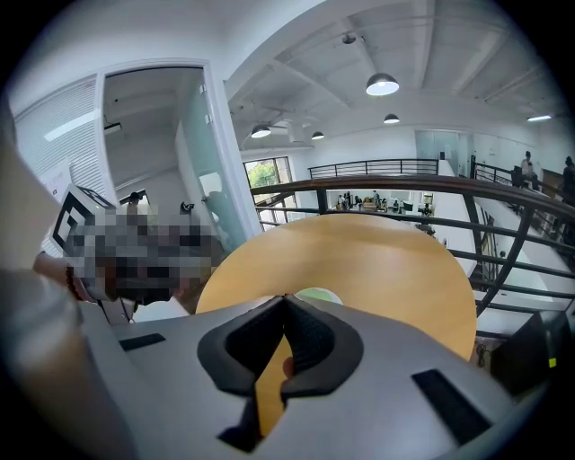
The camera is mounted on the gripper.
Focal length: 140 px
So how far away from us is pixel (401, 163) in this picture? In centimetres, please.
437 cm
So how far away from us is pixel (337, 129) in this picture? In centimetres, please.
539 cm
So how far away from us is pixel (346, 193) in this picture? In centimetres, please.
592 cm
So how far away from us is pixel (320, 272) in this picture? In centimetres, please.
44 cm
